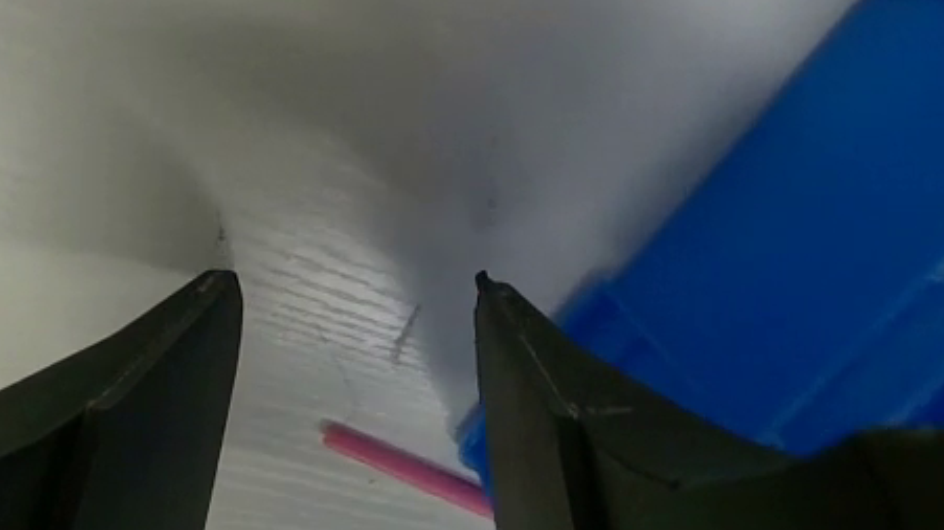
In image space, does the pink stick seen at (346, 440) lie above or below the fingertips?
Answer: below
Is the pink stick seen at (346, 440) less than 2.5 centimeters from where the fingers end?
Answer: no
